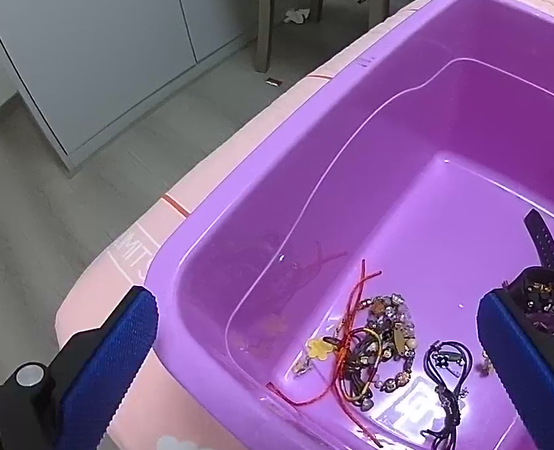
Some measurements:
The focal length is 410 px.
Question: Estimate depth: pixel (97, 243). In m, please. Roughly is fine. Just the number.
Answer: 0.99

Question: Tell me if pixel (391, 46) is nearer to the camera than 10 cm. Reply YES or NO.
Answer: NO

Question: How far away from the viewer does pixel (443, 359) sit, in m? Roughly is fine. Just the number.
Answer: 0.30

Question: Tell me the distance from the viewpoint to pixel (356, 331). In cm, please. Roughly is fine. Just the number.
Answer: 32

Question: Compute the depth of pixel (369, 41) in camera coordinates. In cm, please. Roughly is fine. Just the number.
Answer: 53

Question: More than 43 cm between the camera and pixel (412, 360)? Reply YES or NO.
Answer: NO

